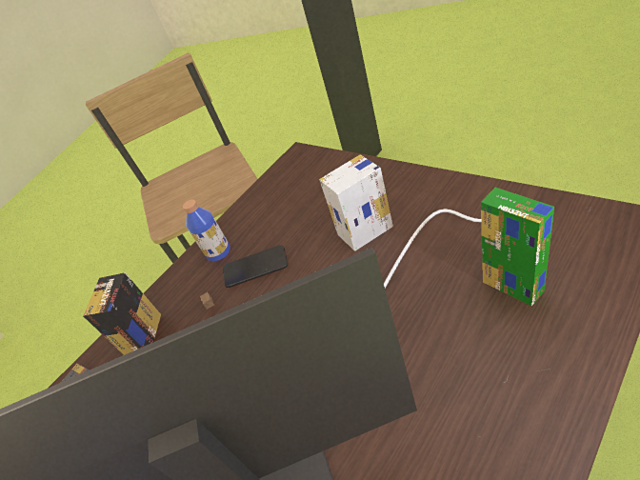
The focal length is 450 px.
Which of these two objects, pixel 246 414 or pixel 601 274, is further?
pixel 601 274

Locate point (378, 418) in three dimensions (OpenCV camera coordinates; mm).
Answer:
(75, 230, 591)

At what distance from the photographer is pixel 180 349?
15.48 inches

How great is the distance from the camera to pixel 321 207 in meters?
1.087

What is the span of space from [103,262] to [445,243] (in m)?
1.978

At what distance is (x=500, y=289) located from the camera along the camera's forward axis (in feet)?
2.634

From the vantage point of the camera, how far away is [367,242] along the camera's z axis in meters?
0.964

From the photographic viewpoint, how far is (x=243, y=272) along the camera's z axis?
98.9 centimetres

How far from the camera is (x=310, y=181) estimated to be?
46.07 inches

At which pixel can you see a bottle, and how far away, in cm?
(206, 231), 99.0 cm

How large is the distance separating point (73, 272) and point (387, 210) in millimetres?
2011

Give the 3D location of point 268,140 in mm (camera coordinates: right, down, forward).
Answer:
(-316, -602, 2724)

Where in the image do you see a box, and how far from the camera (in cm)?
(122, 313), 84.1 cm

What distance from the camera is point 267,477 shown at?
0.673 metres

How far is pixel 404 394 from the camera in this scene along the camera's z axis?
0.572 m

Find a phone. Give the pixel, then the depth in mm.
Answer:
(254,266), 994 mm

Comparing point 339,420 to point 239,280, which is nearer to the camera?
point 339,420

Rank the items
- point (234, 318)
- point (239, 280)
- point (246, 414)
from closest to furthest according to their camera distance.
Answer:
point (234, 318) < point (246, 414) < point (239, 280)

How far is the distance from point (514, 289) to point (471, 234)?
0.166 m

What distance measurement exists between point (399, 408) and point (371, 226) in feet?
1.412
